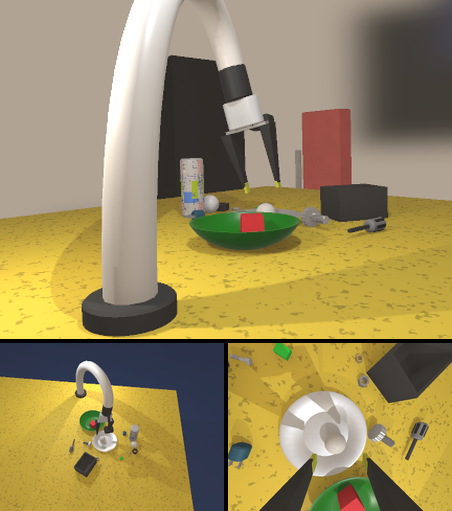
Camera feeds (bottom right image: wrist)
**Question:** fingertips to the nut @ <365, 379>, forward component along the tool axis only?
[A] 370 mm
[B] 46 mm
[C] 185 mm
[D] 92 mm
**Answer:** [D] 92 mm

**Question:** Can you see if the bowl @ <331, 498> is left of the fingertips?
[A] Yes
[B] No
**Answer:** [A] Yes

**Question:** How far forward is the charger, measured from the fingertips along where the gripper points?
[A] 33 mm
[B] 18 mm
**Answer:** [B] 18 mm

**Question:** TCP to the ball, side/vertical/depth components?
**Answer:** 7 mm to the left; 10 mm up; 29 mm forward.

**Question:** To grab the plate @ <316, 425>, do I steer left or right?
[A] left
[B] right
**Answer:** [A] left

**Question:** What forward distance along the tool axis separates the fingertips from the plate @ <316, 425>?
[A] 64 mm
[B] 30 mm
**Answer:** [A] 64 mm

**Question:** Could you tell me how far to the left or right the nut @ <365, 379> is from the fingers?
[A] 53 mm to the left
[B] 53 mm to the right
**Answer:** [B] 53 mm to the right

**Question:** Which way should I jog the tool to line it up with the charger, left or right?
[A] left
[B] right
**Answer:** [A] left

